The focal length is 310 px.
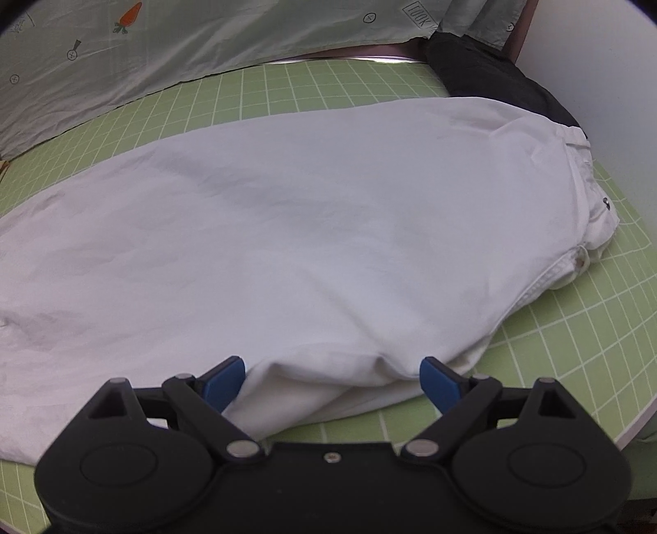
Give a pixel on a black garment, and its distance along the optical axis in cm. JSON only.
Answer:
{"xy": [489, 78], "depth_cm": 36.6}

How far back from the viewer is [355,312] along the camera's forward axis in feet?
0.61

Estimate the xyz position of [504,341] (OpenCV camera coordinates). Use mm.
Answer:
(131, 43, 205)

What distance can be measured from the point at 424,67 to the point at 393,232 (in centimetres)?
48.2

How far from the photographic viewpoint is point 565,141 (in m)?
0.25

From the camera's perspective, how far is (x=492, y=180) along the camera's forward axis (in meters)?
0.25

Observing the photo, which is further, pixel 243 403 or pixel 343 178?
pixel 343 178

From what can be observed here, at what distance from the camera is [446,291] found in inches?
7.30

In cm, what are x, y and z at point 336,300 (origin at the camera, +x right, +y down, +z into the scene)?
(0.2, 0.9, 19.2)

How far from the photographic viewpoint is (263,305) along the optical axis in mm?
202

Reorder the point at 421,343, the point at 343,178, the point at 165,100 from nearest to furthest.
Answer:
the point at 421,343 < the point at 343,178 < the point at 165,100

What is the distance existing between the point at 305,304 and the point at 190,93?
436mm

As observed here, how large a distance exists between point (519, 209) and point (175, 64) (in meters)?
0.57

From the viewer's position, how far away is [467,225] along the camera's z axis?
220 millimetres

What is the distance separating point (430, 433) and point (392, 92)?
18.26 inches

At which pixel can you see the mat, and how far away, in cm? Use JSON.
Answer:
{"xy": [575, 329], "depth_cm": 21.1}

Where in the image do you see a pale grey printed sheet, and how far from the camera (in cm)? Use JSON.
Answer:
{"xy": [185, 45], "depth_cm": 36.4}

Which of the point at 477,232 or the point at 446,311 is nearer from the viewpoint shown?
the point at 446,311

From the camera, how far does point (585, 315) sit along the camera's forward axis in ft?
0.71

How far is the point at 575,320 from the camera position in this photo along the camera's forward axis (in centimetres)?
21.5
